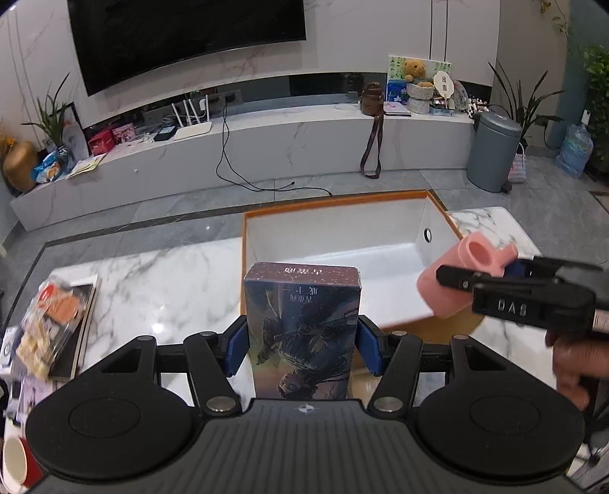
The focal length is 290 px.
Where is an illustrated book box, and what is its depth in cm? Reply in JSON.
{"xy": [302, 330], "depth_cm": 11.8}
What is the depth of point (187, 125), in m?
1.28
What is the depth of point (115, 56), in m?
0.90
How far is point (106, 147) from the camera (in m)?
1.27
